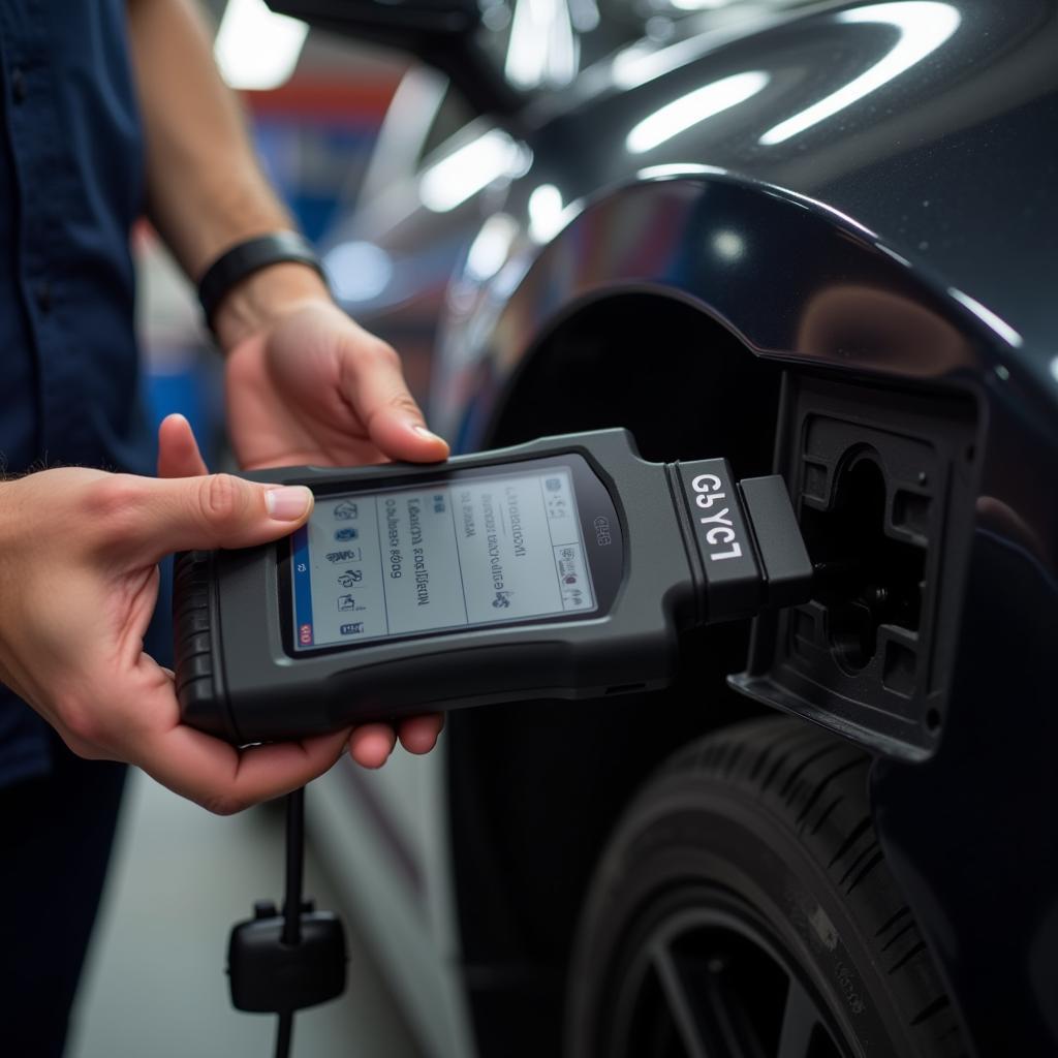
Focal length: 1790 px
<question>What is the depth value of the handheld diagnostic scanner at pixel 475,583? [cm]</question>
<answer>65.7 cm.</answer>
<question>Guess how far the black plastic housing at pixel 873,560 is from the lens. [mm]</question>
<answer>633 mm.</answer>
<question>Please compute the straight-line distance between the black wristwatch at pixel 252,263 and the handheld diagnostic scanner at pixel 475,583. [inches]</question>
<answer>11.0 in.</answer>
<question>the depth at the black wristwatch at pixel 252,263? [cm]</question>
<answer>86.3 cm.</answer>
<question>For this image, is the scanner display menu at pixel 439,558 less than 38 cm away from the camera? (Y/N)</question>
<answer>N.</answer>
